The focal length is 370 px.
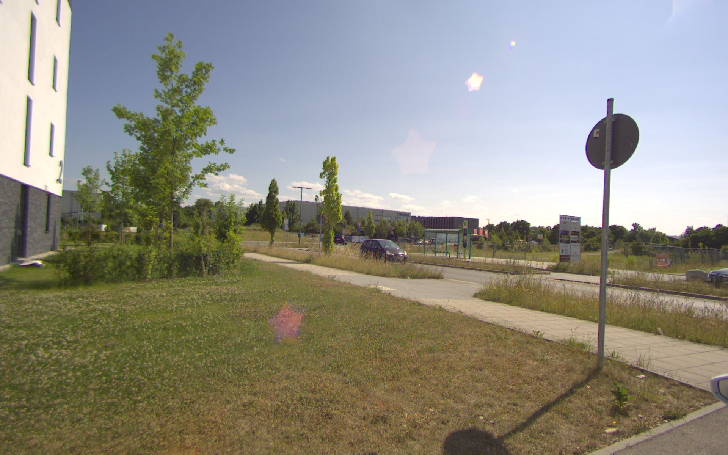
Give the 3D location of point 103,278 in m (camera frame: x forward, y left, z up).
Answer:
(8.78, 6.19, -1.09)

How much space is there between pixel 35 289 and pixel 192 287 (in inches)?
128

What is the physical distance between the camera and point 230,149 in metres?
11.7

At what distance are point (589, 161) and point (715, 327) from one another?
14.8 feet

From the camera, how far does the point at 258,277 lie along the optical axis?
10300 millimetres

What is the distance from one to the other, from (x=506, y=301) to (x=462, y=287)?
8.93ft

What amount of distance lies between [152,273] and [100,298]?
13.3 ft

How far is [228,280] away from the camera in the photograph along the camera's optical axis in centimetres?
938

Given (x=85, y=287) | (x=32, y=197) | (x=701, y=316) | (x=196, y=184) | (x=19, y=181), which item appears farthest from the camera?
(x=32, y=197)

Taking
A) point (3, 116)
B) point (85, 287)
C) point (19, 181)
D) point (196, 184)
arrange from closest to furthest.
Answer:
point (85, 287) < point (196, 184) < point (3, 116) < point (19, 181)

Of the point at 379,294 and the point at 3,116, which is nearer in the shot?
the point at 379,294

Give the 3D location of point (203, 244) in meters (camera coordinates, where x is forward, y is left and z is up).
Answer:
(10.70, 4.68, -0.40)

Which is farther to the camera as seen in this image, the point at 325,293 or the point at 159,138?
the point at 159,138

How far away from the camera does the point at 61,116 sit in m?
21.2

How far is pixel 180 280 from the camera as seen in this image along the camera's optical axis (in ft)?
29.8

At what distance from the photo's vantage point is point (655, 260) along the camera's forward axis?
26818mm

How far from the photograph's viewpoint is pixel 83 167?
31.9 meters

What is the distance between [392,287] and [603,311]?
4945mm

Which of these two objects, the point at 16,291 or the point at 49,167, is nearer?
the point at 16,291

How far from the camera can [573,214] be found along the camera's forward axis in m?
24.8

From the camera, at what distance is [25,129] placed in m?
14.9

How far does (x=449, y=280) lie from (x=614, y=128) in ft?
34.3

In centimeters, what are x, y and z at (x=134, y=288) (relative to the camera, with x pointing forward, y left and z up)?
(803, 500, -121)
